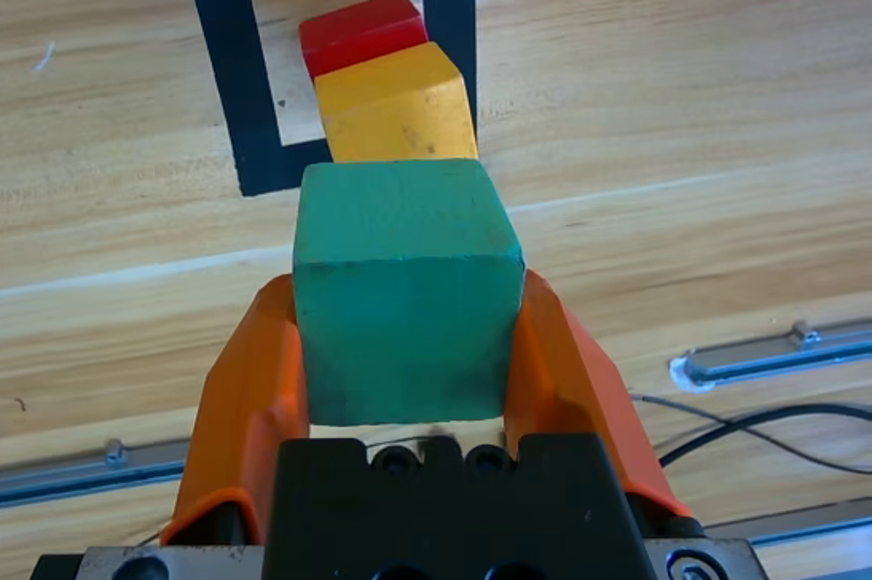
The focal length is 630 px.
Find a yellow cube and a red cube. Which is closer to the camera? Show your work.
Yellow cube: at (397, 105), depth: about 17.1 cm
Red cube: at (362, 31), depth: about 19.8 cm
Compare the depths: 17.1 < 19.8
Closer to the camera: yellow cube
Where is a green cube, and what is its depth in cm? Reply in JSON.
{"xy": [404, 287], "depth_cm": 10.9}
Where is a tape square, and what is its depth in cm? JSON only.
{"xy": [223, 31], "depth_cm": 23.0}
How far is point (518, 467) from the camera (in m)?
0.075
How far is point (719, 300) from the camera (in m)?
0.336
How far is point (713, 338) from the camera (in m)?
0.351
